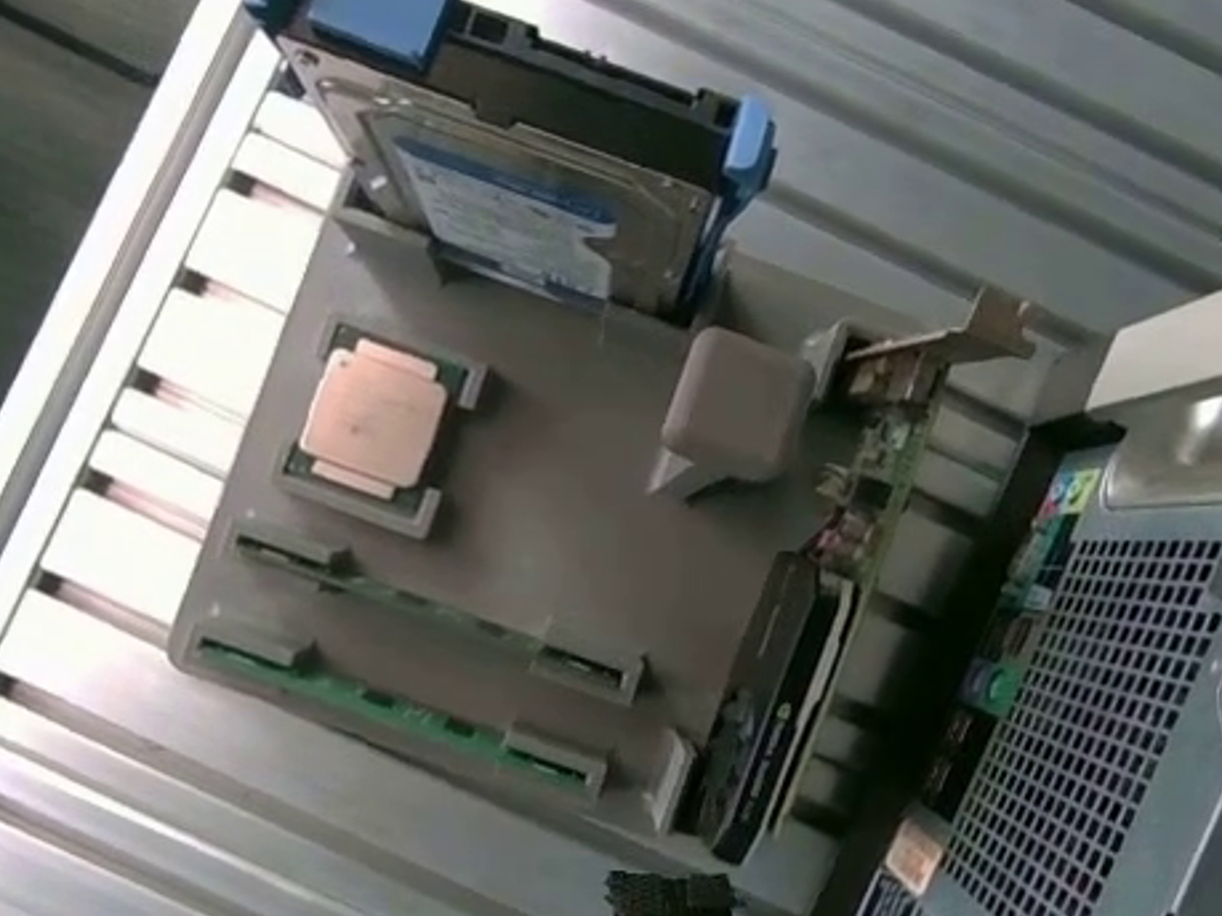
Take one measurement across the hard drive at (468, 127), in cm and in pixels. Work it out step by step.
Actual span ≈ 10.5 cm
Edges: (289, 57), (722, 228)
Apparent span = √((722 - 289)² + (228 - 57)²) = 466 px
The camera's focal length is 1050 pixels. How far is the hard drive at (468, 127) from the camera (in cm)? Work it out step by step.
Depth = focal length · actual span / apparent span = 1050 · 10.5 / 466 = 23.7 cm
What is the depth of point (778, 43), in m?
0.387
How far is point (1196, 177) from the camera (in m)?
0.391
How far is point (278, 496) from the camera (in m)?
0.369
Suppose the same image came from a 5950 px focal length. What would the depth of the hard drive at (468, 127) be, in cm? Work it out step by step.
Depth = focal length · actual span / apparent span = 5950 · 10.5 / 466 = 134.1 cm
